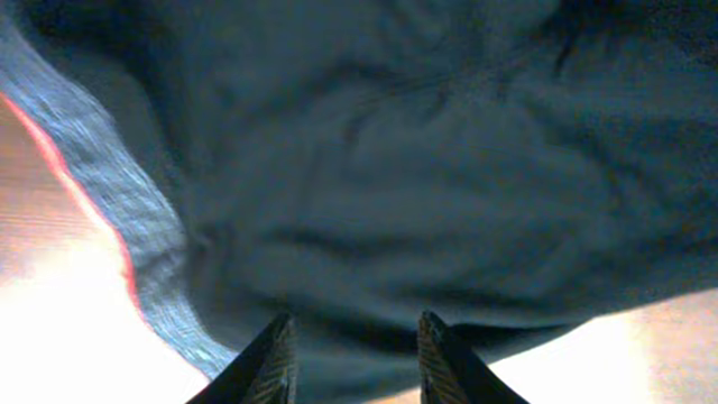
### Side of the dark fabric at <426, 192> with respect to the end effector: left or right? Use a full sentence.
With respect to the fingers, the dark fabric at <426, 192> is located on the right.

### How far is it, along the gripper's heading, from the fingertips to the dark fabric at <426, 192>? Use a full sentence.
The forward distance from the fingertips along the tool axis to the dark fabric at <426, 192> is 0.118 m.

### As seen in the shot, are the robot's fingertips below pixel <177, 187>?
Yes.

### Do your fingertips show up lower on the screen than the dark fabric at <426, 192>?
Yes.

